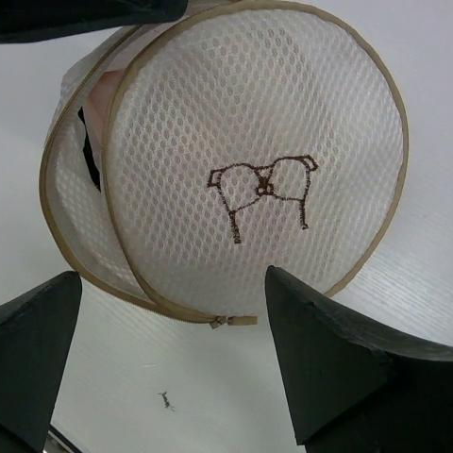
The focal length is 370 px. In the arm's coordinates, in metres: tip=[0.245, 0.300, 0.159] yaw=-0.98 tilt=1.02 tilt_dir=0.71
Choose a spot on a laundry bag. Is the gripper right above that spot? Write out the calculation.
Laundry bag: pixel (227, 141)
Going straight down, the gripper lands at: (190, 278)
Offset right in the image ≈ 0.022 m
Offset up in the image ≈ 0.065 m
Image right, in the arm's axes = (cos(yaw), sin(yaw)) = (cos(-0.98), sin(-0.98)) = (0.557, -0.830)
Image up, in the arm's axes = (-sin(yaw), cos(yaw)) = (0.830, 0.557)
Move = offset right × image right + offset up × image up = 0.022 × (0.557, -0.830) + 0.065 × (0.830, 0.557) = (0.066, 0.018) m
New position = tip + move = (0.245, 0.300) + (0.066, 0.018) = (0.311, 0.318) m
Distance to move = √(0.066² + 0.018²) = 0.068 m
Lined up (within 0.02 m)? 0.068 ≥ 0.02, so no
